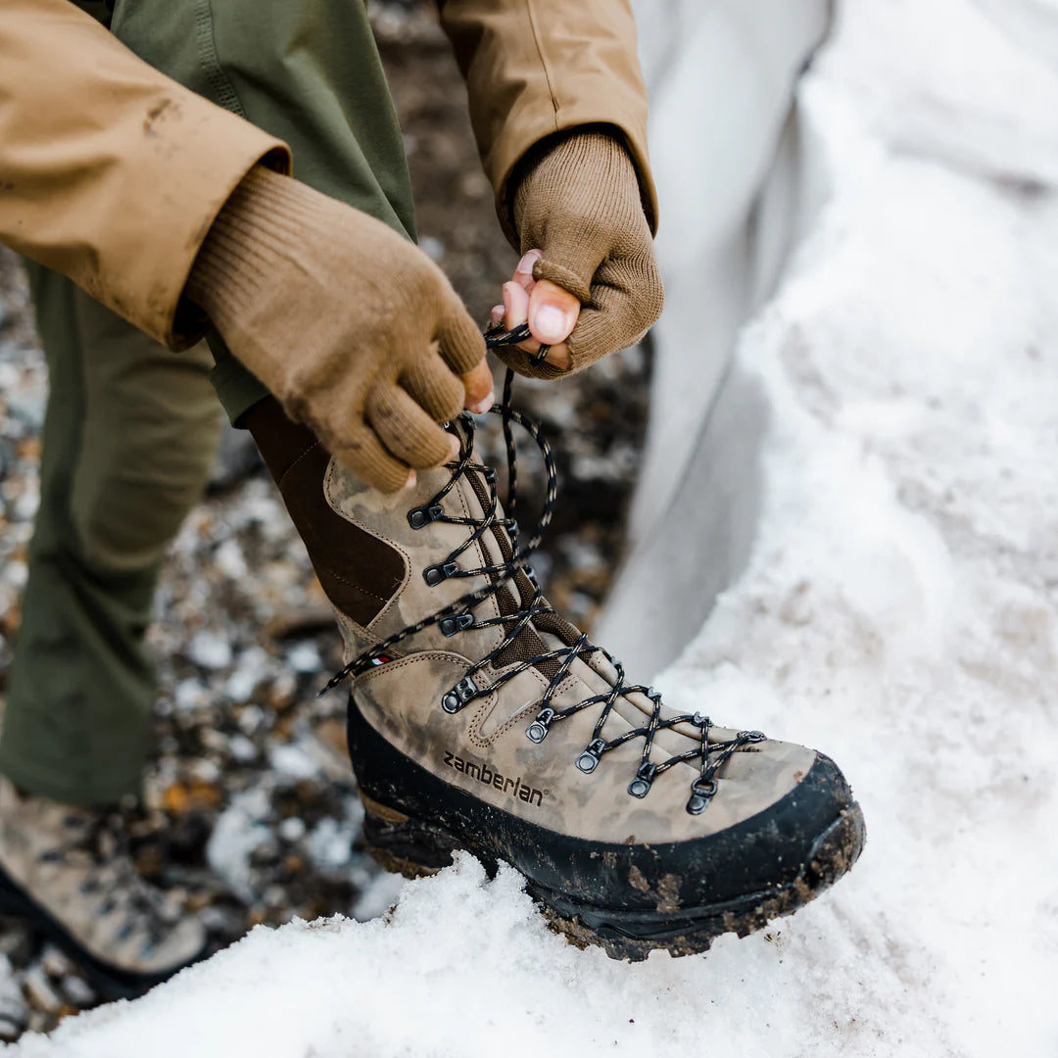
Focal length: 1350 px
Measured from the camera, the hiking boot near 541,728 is 74.8 centimetres away.
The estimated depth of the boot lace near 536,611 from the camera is 78.3 centimetres.
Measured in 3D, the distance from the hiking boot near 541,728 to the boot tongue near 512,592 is 8.3 centimetres.
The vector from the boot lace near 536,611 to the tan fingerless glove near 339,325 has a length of 22.7 centimetres.
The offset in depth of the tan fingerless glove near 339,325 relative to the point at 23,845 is -40.7 centimetres.
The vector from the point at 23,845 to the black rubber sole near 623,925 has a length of 54.7 centimetres.
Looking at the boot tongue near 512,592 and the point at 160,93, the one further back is the boot tongue near 512,592.
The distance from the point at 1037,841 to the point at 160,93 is 64.9 centimetres.
